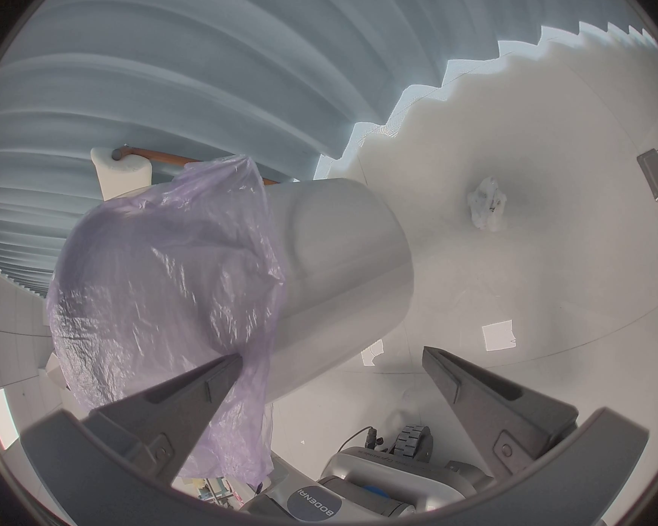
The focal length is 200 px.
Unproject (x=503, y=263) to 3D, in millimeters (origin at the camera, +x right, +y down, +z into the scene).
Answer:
(391, 1, 344)

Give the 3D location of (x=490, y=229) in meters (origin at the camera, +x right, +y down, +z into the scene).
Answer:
(0.360, -0.075, 0.353)

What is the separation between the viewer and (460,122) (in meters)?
0.409

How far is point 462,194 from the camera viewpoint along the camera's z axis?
416 millimetres

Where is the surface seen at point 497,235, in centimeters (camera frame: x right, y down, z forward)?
(38.6, -6.3, 35.7)

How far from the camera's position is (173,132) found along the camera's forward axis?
1.316 feet

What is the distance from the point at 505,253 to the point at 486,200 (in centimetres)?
13.1

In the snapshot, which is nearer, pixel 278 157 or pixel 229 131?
pixel 229 131

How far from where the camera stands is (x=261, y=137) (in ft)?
1.883

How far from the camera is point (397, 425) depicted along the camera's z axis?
46.7cm

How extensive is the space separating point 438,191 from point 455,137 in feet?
0.561

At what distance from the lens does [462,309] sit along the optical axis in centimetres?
40.4

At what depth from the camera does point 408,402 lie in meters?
0.459

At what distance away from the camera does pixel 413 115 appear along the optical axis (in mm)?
513

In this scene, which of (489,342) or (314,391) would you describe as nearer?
(489,342)

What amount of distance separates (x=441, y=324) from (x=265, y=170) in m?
0.757

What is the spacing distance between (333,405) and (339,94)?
3.485ft

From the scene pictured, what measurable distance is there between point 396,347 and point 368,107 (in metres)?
0.708

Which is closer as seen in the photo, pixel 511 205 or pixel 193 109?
pixel 511 205

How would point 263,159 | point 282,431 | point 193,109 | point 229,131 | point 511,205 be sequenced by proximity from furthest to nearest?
point 282,431
point 263,159
point 229,131
point 193,109
point 511,205

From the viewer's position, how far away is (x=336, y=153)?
654 mm

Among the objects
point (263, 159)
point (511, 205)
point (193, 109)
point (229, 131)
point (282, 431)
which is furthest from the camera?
point (282, 431)

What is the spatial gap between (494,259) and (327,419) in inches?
31.45
